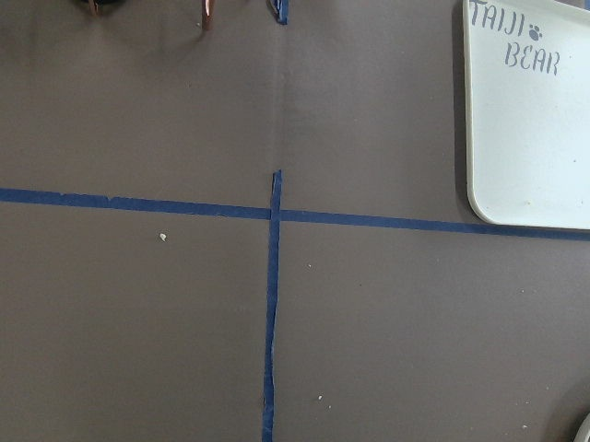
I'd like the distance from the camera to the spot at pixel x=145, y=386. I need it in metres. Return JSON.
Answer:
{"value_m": 0.328}
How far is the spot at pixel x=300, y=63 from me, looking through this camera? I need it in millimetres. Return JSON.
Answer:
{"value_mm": 393}
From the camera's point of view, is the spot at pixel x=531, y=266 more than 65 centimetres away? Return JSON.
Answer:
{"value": false}
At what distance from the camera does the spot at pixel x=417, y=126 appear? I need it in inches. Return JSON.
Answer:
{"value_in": 16.9}
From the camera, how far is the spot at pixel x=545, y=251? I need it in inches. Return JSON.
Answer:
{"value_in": 18.5}
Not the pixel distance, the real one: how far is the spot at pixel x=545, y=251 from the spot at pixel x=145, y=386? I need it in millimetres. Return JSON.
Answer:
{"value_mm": 425}
